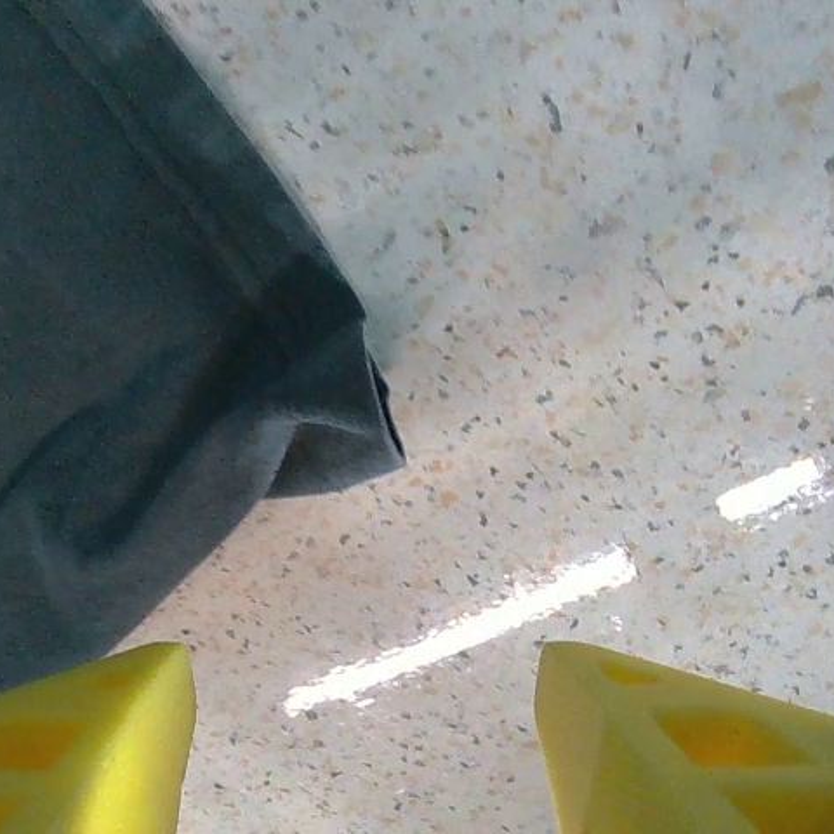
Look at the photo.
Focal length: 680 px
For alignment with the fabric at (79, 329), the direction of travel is left.
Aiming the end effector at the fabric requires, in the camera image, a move up.
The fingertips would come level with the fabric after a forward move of 10.1 cm.
